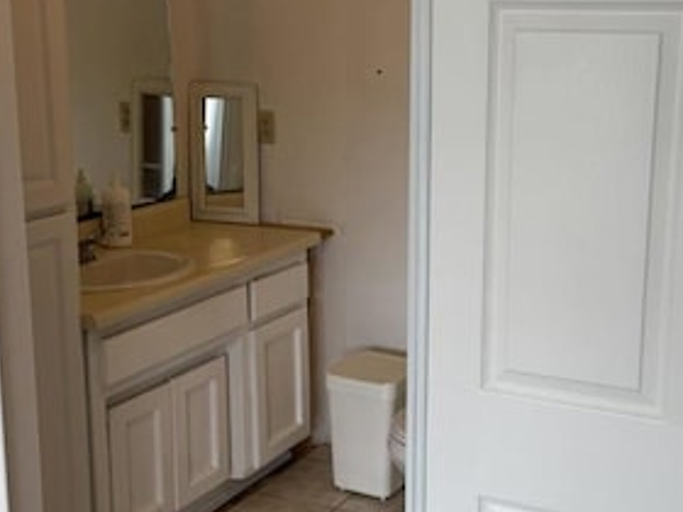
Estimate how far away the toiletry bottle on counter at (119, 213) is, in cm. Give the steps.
Opposite edges: (116, 179), (117, 247)
Physical size ≈ 21.1 cm
Apparent size = sqrt((117 - 116)^2 + (247 - 179)^2) = 68 px
Focal length ≈ 1060 px
Depth = focal length * physical size / apparent size = 1060 * 21.1 / 68 = 328.9 cm
